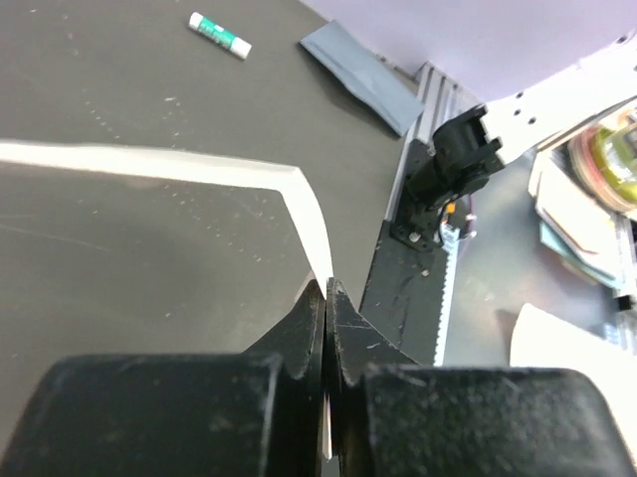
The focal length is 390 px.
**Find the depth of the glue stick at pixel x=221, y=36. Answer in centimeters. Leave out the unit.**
51.2

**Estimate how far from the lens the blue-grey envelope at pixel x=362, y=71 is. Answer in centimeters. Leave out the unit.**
64.6

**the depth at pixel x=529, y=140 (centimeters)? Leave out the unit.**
43.6

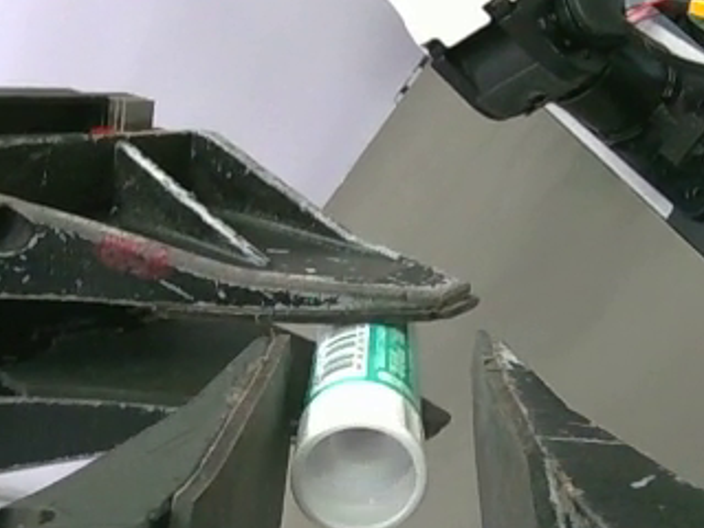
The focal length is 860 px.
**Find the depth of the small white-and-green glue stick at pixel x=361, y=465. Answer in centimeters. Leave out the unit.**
12.6

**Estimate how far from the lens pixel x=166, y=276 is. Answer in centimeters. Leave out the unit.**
14.8

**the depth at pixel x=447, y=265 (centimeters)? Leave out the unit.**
64.7

